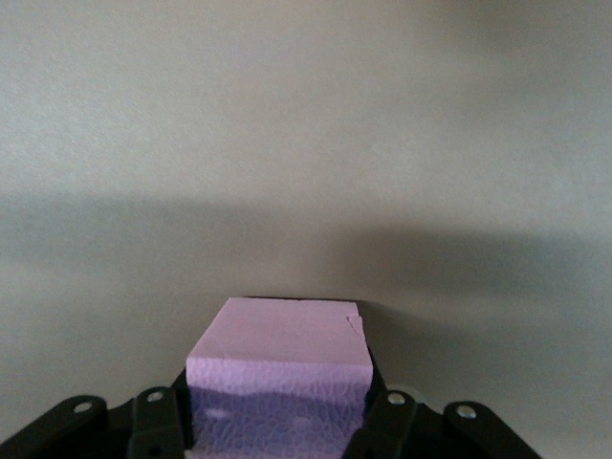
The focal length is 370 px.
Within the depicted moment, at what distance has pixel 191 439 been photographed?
0.118 metres

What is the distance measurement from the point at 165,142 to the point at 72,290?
0.086 metres

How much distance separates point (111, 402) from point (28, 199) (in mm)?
108

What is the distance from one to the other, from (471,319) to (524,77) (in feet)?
0.398

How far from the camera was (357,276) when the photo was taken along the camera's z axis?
184 millimetres

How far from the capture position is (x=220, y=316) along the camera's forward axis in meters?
0.146

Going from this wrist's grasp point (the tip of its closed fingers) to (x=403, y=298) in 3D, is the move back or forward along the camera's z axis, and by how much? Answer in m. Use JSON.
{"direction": "forward", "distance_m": 0.022}

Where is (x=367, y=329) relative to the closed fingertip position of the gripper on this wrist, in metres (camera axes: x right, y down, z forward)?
(0.040, -0.014, 0.023)

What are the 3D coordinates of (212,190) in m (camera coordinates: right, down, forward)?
(-0.046, -0.020, 0.178)

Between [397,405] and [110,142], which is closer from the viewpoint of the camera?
[397,405]

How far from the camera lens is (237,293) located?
183mm

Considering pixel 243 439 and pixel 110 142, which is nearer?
pixel 243 439

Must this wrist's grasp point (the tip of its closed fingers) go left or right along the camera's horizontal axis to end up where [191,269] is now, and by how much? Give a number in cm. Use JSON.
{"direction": "left", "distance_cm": 4.7}

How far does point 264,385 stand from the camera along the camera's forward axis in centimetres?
11.6

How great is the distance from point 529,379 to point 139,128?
233 mm

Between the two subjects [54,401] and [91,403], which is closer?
[91,403]

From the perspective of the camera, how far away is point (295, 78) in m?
0.174

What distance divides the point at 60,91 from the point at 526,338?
25.9 centimetres

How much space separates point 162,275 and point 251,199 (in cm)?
5.8

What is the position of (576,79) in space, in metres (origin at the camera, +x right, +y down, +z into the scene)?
(0.129, -0.074, 0.178)

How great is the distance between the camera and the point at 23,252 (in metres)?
0.178

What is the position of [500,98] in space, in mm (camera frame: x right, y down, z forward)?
(92, -65, 177)

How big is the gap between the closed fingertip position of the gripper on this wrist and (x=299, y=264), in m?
0.051

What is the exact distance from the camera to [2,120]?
17.1 cm

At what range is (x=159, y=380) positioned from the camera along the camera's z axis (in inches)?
7.34
